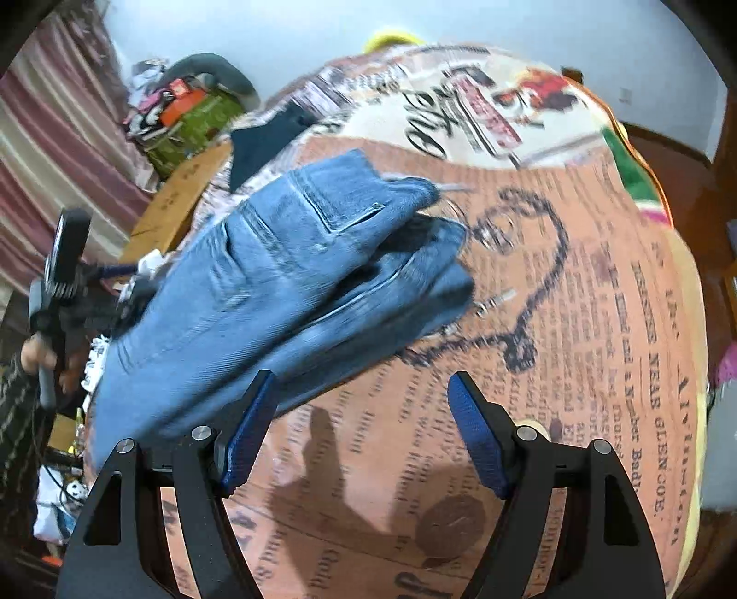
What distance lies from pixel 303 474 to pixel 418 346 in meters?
0.105

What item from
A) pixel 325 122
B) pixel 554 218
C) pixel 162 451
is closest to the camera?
pixel 162 451

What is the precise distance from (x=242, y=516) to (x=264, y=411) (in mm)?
92

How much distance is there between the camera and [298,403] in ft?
0.515

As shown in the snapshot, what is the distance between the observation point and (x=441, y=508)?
4.45 inches

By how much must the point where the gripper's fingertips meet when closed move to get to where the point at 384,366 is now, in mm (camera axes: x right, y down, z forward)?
(13, 0, 41)

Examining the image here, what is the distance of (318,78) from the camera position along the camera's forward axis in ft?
1.851

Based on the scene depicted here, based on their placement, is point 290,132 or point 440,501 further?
point 290,132

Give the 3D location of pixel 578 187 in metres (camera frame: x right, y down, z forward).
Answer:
(0.238, -0.129, 0.223)

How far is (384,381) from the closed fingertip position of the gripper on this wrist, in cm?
3.8

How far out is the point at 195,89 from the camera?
104.2 cm

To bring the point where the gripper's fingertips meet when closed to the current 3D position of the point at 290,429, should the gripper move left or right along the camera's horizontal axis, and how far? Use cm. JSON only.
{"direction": "left", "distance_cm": 4.1}

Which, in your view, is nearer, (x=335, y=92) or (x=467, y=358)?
(x=467, y=358)

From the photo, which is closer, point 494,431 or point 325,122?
point 494,431

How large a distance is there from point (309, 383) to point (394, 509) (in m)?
0.085

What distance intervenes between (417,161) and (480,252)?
0.515 feet

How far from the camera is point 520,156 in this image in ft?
0.950

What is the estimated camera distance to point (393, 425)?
145 mm

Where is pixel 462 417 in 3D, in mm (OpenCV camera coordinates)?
(37, 41, 93)

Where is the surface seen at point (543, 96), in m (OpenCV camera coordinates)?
(0.301, -0.345, 0.298)

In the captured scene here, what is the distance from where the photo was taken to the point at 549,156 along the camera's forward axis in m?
0.264

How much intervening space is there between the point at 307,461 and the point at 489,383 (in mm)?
119

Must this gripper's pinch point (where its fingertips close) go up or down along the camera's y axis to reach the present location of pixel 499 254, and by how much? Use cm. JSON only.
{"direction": "up", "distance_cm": 8.2}

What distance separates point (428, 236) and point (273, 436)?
0.150m

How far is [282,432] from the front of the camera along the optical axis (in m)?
0.149

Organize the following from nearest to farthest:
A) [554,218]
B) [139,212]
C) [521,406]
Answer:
1. [521,406]
2. [554,218]
3. [139,212]

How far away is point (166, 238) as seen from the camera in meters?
0.572
